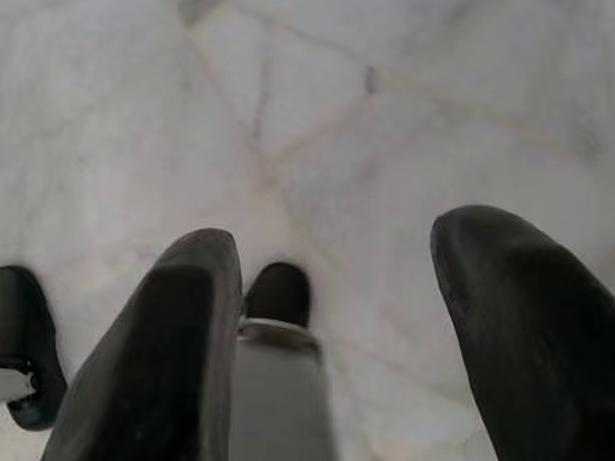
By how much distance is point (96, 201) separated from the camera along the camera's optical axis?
0.659 metres

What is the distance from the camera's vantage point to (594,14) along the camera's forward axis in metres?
0.673

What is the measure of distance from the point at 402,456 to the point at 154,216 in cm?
40.2

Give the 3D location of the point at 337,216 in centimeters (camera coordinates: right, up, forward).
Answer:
(3.4, 1.6, 65.8)

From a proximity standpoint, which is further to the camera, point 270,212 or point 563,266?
point 270,212

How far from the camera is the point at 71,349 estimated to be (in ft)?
2.163

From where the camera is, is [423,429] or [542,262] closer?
[542,262]

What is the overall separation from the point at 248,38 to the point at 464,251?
62.4 cm

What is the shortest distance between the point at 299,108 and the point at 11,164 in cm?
36.1

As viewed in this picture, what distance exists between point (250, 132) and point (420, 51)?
8.74 inches

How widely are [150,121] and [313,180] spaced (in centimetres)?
21.1

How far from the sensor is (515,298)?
0.074m

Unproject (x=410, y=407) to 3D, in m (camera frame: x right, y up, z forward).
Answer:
(0.117, -0.203, 0.656)

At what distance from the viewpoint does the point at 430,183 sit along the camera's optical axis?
2.163 feet

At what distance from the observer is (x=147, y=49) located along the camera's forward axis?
66.0cm

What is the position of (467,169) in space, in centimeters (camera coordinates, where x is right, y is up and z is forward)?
(18.4, 7.1, 66.1)

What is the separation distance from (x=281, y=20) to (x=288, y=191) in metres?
0.207

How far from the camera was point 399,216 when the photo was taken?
658 mm

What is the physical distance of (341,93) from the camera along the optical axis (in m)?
0.660

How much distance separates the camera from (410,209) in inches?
25.92

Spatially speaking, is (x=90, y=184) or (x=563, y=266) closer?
(x=563, y=266)
